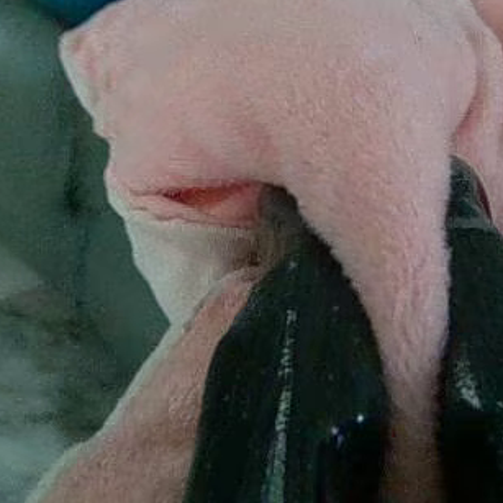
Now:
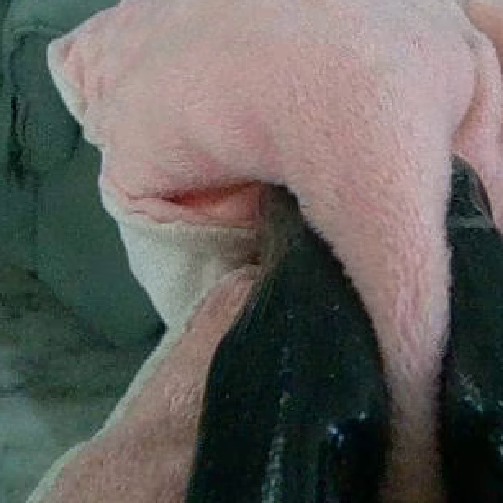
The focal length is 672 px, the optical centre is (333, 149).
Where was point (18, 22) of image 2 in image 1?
hidden
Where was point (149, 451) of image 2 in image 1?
on the gripper
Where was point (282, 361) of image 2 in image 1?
on the gripper
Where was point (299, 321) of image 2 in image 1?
on the gripper
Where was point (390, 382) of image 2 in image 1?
on the gripper
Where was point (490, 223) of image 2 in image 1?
on the gripper
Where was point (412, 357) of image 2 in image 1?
moved
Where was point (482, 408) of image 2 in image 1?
on the gripper
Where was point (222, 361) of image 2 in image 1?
on the gripper
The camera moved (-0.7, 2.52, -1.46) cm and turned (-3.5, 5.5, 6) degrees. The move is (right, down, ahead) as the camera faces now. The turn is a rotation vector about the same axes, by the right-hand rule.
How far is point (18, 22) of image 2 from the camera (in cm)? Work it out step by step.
In image 1: hidden, so can't triangulate
Estimated depth ≈ 52.4 cm
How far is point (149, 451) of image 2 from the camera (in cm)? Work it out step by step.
In image 1: it moves with the camera, so can't triangulate
Estimated depth ≈ 7.1 cm
